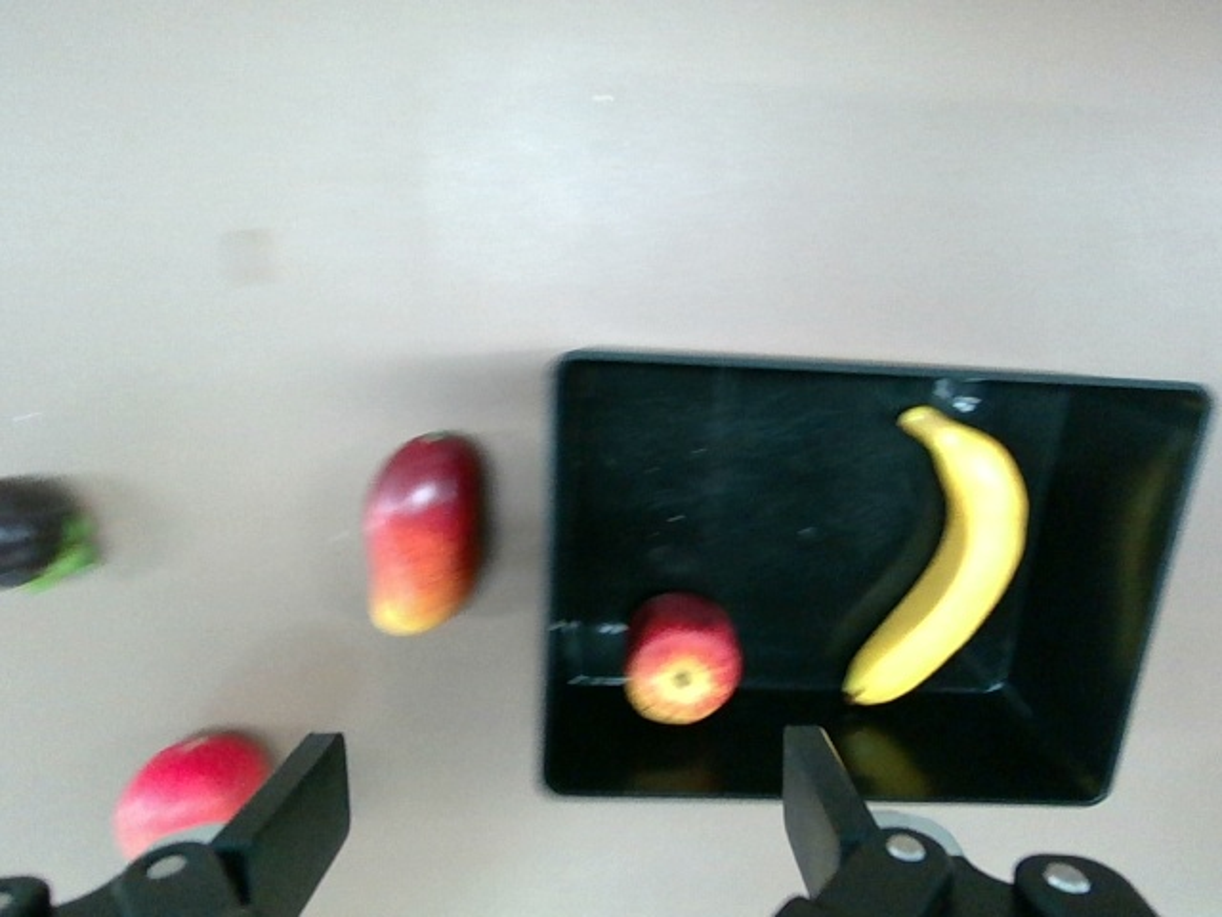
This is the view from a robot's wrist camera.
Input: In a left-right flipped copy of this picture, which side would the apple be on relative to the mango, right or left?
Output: left
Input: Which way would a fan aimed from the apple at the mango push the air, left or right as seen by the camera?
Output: left
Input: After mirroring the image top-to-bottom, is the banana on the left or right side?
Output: right
